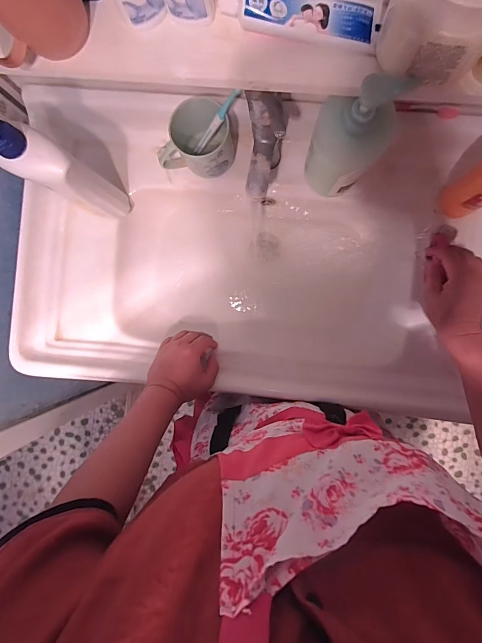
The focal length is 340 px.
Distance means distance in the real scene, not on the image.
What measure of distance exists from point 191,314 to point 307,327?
230mm

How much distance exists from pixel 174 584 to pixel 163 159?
0.520m

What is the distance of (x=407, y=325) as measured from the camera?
22.48 inches

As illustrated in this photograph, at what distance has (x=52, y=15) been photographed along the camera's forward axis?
1.041 feet

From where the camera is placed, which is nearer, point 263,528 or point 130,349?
point 263,528

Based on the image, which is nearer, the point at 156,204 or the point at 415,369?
the point at 415,369

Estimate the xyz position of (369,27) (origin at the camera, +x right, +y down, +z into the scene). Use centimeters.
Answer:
(12.6, -28.9, 31.8)

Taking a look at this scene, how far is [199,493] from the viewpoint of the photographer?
0.269 m

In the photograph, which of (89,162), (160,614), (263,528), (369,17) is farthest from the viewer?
(89,162)

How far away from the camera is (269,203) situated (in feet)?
1.969

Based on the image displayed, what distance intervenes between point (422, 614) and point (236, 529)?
0.372 feet

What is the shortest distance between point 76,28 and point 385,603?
53.6cm

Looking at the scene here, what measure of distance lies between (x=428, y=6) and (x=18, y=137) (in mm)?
416

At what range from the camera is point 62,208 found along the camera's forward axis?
60.5cm

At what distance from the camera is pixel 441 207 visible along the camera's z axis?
0.541 m

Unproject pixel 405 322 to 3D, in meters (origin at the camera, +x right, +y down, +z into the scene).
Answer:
(0.283, 0.001, 0.574)

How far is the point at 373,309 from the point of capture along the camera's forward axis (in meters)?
0.618

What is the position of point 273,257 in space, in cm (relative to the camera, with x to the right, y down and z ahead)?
(6.5, -13.0, 67.8)

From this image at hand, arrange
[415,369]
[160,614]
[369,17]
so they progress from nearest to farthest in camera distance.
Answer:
[160,614] → [369,17] → [415,369]

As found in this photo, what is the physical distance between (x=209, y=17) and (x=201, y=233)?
37.2cm

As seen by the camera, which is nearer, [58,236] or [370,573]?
[370,573]

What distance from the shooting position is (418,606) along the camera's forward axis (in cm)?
19.0

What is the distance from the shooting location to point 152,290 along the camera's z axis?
0.659 meters
